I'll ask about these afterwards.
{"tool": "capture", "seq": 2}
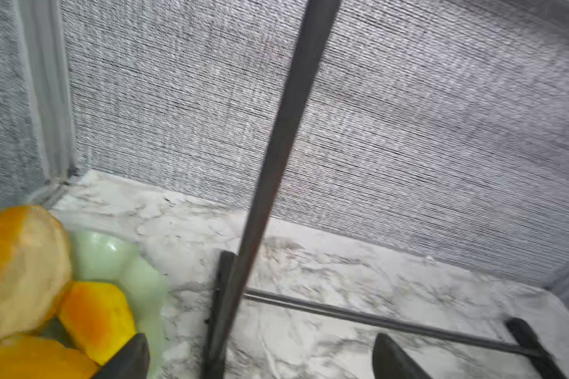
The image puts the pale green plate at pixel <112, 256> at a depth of 0.328 metres.
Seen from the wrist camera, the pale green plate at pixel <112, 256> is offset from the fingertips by 0.175 metres left.
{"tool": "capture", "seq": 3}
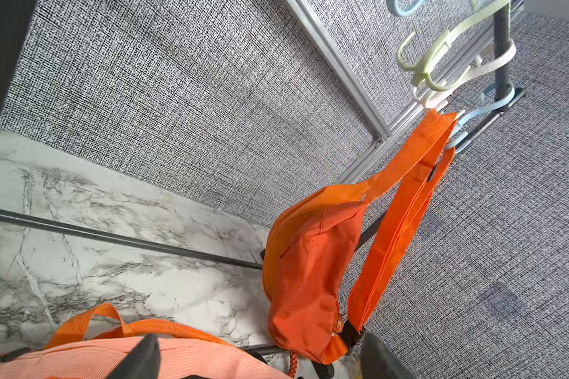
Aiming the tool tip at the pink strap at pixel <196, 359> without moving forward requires 0.070 metres left and 0.217 metres down.
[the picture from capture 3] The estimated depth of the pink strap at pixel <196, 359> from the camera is 0.315 metres.
